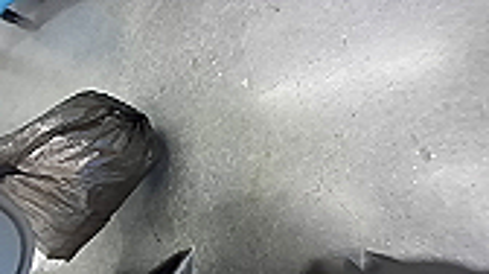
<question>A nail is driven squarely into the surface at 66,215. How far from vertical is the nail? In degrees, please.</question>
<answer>52 deg</answer>
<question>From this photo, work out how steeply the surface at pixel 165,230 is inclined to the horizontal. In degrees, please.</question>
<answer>0 deg</answer>
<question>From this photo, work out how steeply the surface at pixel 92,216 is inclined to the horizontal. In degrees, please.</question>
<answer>73 deg</answer>
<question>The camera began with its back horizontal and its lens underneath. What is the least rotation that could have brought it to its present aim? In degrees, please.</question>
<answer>32 deg</answer>
